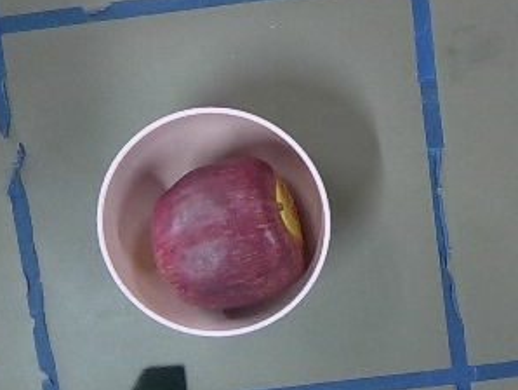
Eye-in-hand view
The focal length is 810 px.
I need the width of the apple located at (228, 235).
Around 7.5 centimeters.
For this image, determine the depth of the apple located at (228, 235).
Around 39.6 centimeters.
